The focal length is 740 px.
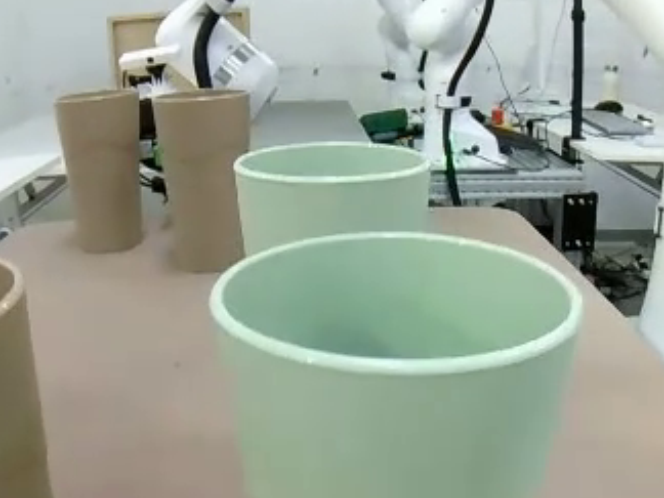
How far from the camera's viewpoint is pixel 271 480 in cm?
16.0

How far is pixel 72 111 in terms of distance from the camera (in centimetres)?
68.5

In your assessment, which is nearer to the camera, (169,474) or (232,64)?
(169,474)

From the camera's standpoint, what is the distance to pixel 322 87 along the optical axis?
3300mm

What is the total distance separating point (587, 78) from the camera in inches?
113.44

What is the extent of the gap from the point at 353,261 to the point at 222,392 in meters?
0.267

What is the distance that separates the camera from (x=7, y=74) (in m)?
2.894

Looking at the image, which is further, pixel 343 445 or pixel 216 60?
pixel 216 60

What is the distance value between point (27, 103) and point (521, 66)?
83.38 inches

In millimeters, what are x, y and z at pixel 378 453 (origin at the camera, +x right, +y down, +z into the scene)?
(9, 40, 142)

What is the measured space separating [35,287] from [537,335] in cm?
56.6

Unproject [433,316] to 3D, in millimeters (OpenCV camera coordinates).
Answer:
(30, 19, 214)

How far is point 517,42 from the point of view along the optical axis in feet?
9.287

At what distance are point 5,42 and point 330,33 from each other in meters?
1.412

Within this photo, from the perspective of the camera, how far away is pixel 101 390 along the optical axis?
1.514 ft

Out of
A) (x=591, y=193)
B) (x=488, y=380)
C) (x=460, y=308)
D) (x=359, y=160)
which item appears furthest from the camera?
(x=591, y=193)

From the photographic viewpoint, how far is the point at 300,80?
3.272 metres

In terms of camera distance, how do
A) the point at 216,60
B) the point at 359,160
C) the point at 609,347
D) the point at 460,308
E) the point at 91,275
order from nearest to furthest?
the point at 460,308
the point at 359,160
the point at 609,347
the point at 91,275
the point at 216,60

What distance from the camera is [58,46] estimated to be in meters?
3.071

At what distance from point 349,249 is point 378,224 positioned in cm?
9.0

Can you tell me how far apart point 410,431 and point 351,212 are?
0.166 m

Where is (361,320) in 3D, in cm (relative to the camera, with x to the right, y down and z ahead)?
(0.9, 2.1, 21.8)

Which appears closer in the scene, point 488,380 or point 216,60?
point 488,380
